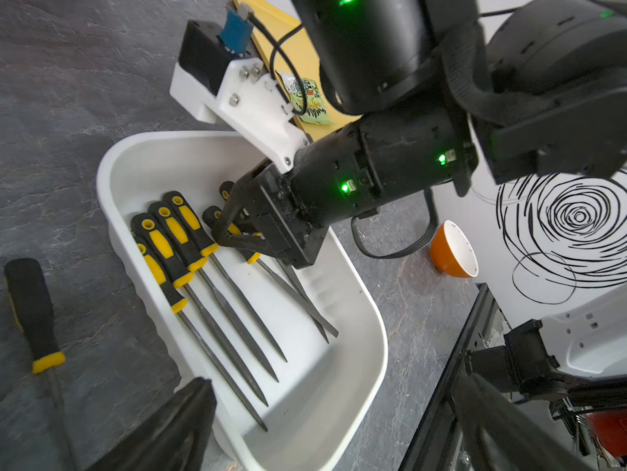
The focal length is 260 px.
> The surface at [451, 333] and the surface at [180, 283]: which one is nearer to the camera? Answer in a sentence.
Between the surface at [451, 333] and the surface at [180, 283], the one that comes first in depth is the surface at [180, 283].
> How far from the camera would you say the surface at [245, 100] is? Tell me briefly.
The surface at [245, 100] is at a depth of 17.7cm.
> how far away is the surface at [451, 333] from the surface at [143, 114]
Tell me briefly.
The surface at [143, 114] and the surface at [451, 333] are 53.1cm apart.
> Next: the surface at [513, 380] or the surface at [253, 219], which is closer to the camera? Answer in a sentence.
Between the surface at [513, 380] and the surface at [253, 219], the lens is nearest to the surface at [253, 219].
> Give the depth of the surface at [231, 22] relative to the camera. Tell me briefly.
The depth of the surface at [231, 22] is 15.7cm.
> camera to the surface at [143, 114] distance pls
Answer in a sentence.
The camera sees the surface at [143, 114] at a depth of 27.6cm.
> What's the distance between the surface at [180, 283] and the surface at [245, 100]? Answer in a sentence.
The estimated distance from the surface at [245, 100] to the surface at [180, 283] is 13.7cm.
